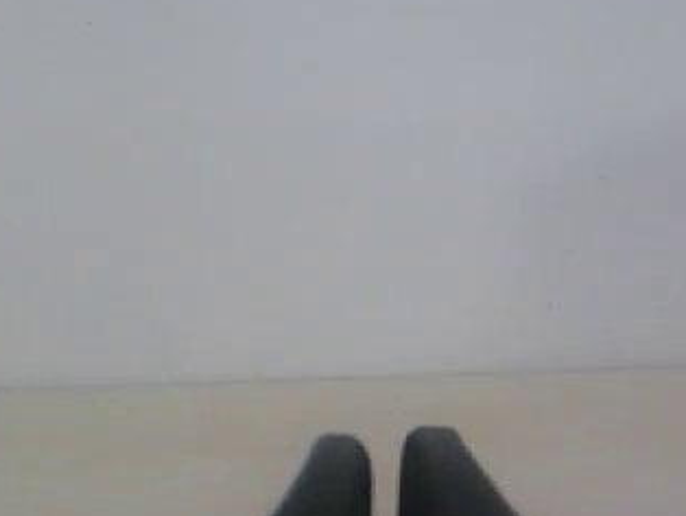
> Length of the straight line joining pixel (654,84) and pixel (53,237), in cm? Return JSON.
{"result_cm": 38.0}
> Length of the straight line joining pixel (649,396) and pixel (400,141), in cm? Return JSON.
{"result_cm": 22.8}
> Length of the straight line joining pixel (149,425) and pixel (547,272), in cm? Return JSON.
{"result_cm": 27.0}
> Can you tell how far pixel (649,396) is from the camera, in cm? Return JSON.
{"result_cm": 67.9}
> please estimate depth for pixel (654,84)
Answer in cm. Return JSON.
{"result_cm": 64.6}
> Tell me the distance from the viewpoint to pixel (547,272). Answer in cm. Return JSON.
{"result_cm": 69.2}
